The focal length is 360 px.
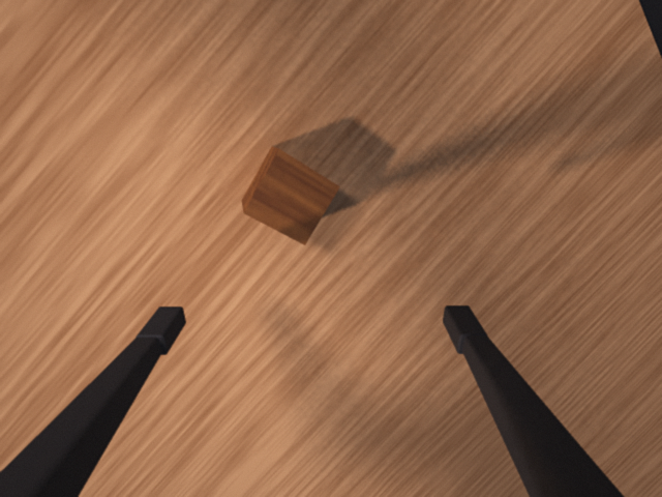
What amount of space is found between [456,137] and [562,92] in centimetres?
7.7

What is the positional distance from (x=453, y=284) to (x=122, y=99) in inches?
8.68

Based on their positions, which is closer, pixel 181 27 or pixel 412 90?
pixel 181 27

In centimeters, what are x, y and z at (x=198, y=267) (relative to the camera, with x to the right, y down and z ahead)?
(-7.4, 1.1, 19.8)

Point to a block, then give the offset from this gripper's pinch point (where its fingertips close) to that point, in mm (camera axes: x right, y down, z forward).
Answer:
(288, 196), offset (-14, -48, 35)

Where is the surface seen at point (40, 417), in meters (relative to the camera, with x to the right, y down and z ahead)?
(-0.163, 0.095, 0.200)

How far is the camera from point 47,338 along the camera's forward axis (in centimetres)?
18.8

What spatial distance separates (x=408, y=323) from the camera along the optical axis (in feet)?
0.81

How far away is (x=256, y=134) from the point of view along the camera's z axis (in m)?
0.18

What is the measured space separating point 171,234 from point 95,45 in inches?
3.54

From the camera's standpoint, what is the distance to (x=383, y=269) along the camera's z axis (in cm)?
22.9

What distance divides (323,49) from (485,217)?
0.15m

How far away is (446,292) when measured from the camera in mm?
248

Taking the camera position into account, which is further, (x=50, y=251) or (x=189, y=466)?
(x=189, y=466)

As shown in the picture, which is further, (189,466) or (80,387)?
(189,466)

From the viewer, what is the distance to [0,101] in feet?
0.51

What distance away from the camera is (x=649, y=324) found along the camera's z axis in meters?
0.32

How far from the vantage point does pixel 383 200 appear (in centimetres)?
21.5
